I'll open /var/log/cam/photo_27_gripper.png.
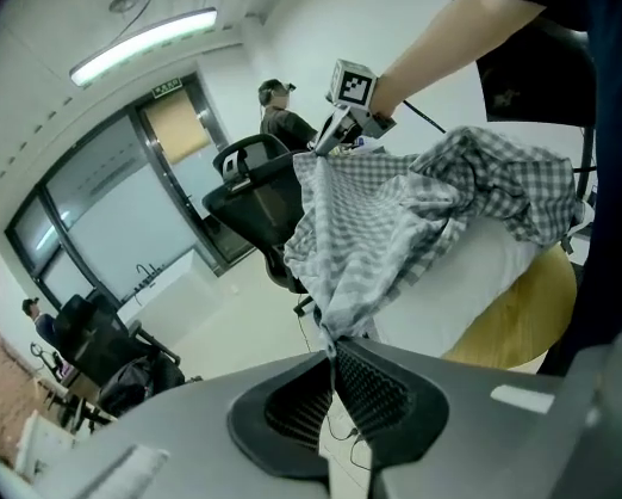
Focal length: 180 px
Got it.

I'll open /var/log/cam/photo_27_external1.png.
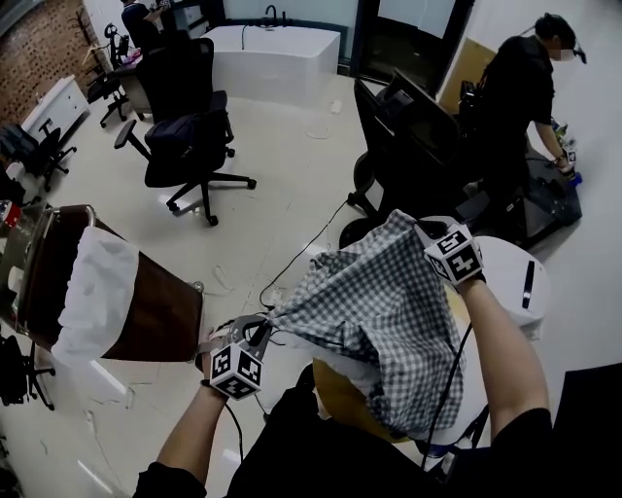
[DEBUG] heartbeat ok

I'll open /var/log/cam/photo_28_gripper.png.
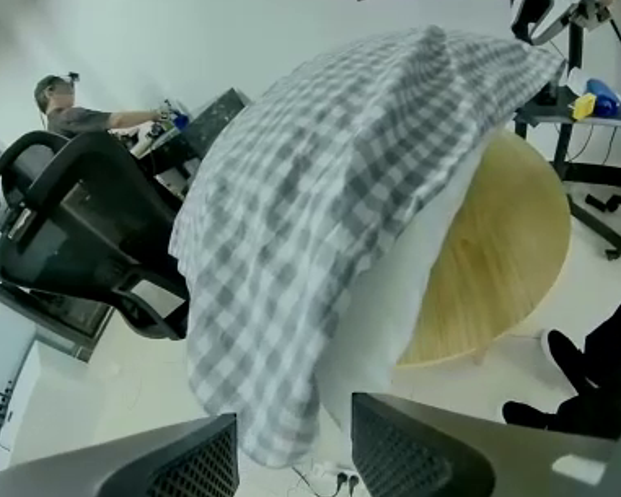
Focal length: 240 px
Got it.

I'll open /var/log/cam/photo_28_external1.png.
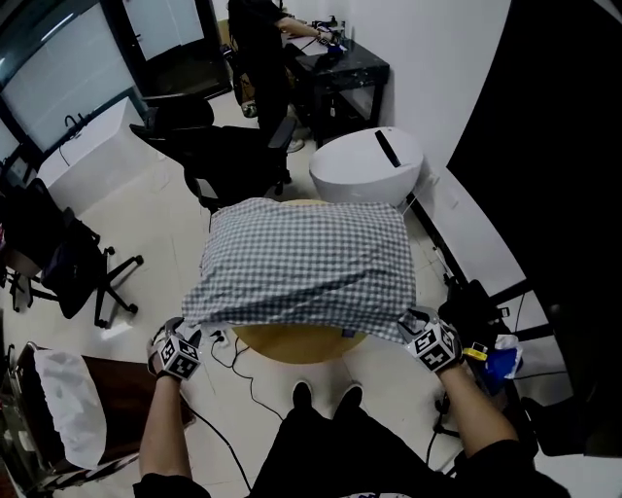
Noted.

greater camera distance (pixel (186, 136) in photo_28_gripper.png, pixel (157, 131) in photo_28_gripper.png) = pixel (157, 131) in photo_28_gripper.png
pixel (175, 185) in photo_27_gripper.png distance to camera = 2.00 m
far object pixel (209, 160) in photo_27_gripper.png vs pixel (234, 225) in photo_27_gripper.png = pixel (209, 160) in photo_27_gripper.png
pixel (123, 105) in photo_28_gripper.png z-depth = 1.55 m
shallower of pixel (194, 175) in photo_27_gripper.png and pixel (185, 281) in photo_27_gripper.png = pixel (185, 281) in photo_27_gripper.png
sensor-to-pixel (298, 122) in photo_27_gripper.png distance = 1.05 m
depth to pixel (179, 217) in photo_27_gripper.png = 2.11 m
